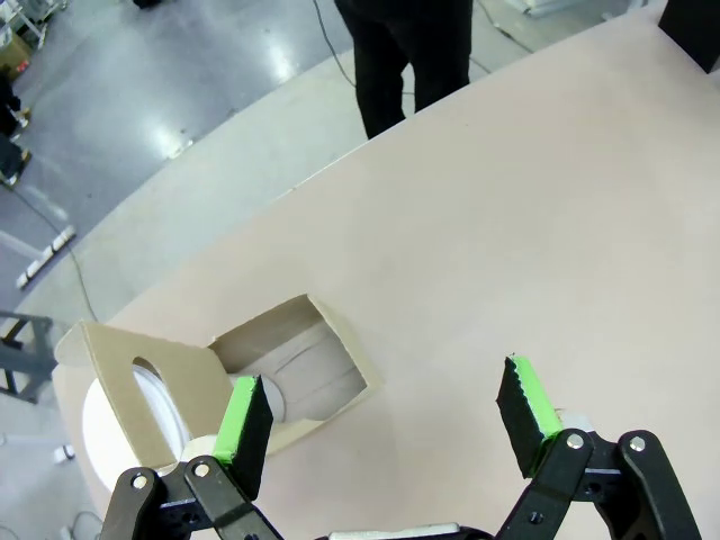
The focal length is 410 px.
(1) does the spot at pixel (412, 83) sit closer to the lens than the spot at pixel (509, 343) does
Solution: No
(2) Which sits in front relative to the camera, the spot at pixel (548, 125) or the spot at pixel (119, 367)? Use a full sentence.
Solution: The spot at pixel (548, 125) and the spot at pixel (119, 367) differ in depth, and the closer of them is the spot at pixel (119, 367).
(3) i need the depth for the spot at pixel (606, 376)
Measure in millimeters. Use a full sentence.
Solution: As far as I can tell, the spot at pixel (606, 376) is 318 millimeters from the camera.
